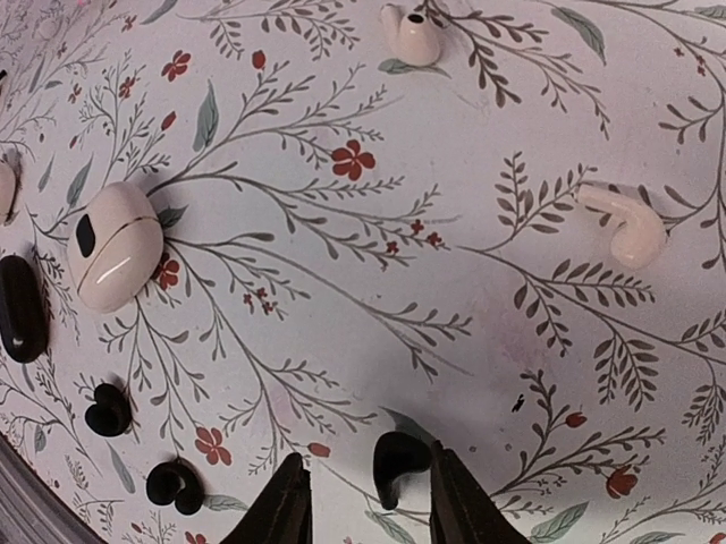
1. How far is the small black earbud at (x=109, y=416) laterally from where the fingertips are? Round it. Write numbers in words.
Left: twelve centimetres.
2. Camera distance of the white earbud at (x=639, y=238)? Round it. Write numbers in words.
Nine centimetres.
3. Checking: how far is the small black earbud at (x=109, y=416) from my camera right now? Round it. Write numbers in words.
Fourteen centimetres.
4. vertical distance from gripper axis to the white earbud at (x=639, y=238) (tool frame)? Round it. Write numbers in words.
Up: six centimetres.
